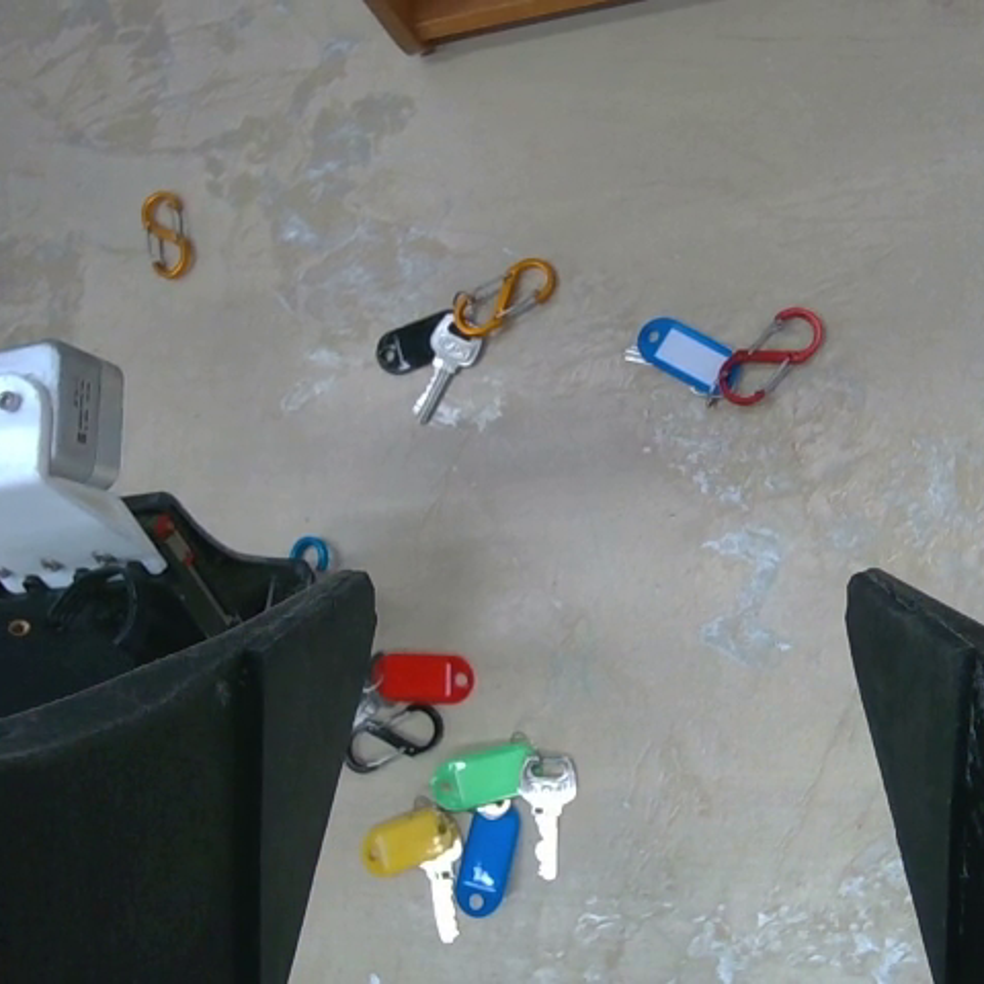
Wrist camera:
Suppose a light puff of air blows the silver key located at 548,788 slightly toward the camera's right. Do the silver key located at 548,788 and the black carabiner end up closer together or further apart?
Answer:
further apart
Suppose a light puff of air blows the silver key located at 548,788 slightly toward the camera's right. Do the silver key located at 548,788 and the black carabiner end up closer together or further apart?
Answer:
further apart
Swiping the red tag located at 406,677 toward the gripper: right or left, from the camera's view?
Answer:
right
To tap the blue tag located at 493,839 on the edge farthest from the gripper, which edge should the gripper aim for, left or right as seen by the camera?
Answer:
left
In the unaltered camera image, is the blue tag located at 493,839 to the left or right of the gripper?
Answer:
left
